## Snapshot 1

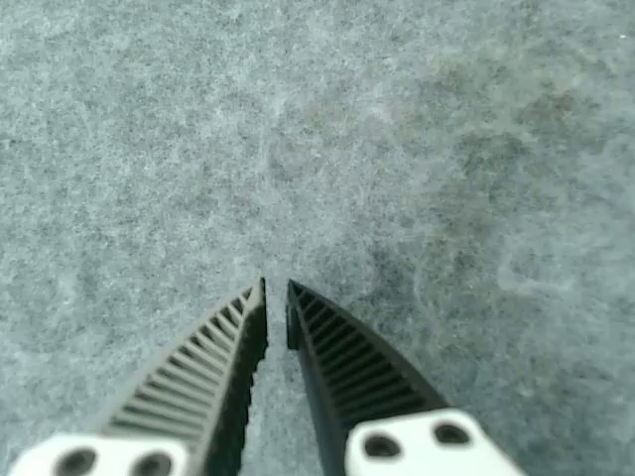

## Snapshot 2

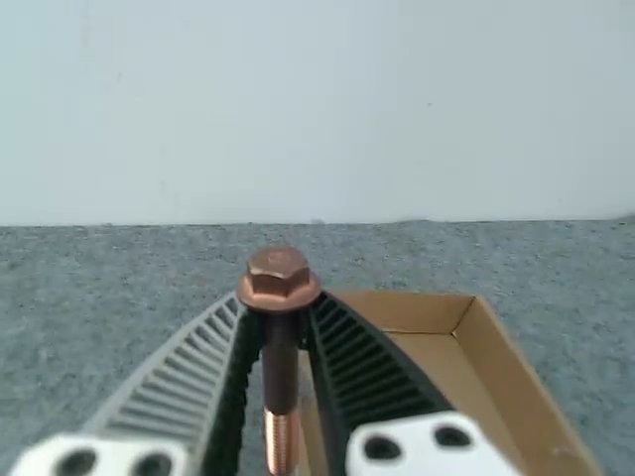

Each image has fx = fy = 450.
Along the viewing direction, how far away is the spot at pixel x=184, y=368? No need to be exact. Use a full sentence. The image puts the spot at pixel x=184, y=368 at a depth of 9 cm.
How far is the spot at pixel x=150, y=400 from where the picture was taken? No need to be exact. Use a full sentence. From the viewpoint of this photo, the spot at pixel x=150, y=400 is 8 cm away.
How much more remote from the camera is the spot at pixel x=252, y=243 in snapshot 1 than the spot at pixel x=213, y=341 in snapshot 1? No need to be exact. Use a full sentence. How much farther the spot at pixel x=252, y=243 in snapshot 1 is than the spot at pixel x=213, y=341 in snapshot 1 from the camera: 4 cm.
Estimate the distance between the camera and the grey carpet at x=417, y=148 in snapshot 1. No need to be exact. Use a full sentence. Looking through the camera, the grey carpet at x=417, y=148 in snapshot 1 is about 14 cm away.
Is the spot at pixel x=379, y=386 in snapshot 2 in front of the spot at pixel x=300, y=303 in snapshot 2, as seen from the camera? Yes.
